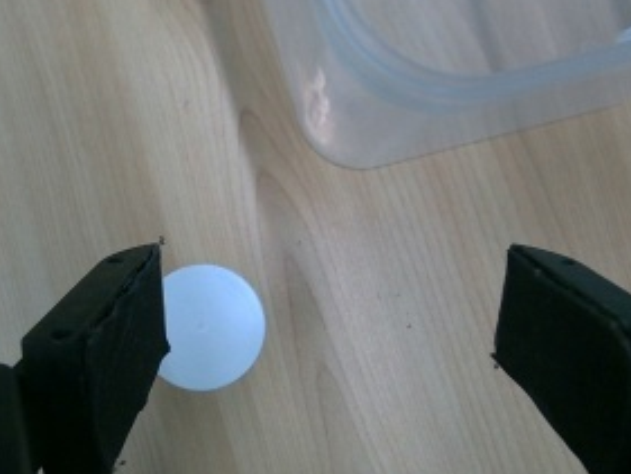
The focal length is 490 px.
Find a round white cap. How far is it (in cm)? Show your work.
Pixel: (214, 329)
Opposite edges: (209, 389), (218, 265)
Size in pixels = sqrt((218 - 209)**2 + (389 - 265)**2) = 124 px
Actual size ~ 3.9 cm
Distance = focal length * actual size / size in pixels = 490 * 3.9 / 124 = 15.4 cm
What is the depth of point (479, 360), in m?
0.217
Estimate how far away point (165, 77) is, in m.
0.215
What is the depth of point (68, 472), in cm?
7.0
